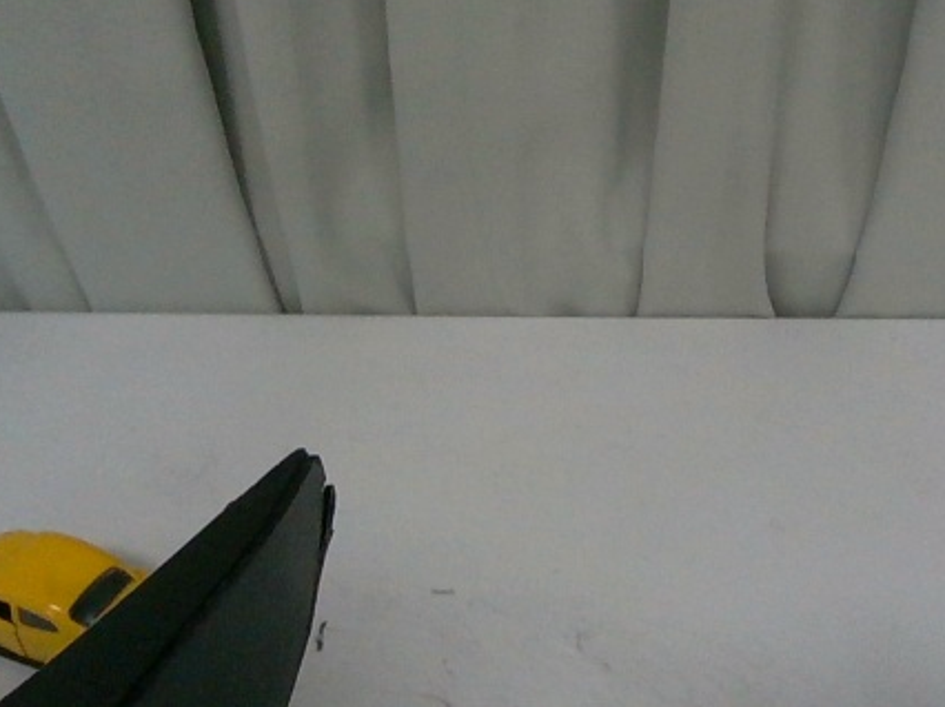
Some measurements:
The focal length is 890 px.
Calculate the gripper-frame translation, excluding approach, that aligns the gripper with the yellow beetle toy at (23, 592). Give it in mm. Format: JSON Use signs: + is right and down.

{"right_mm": -232, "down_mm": 226}

Looking down the gripper's axis, how far ahead of the tips is the yellow beetle toy at (23, 592) in mm? Format: JSON

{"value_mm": 163}

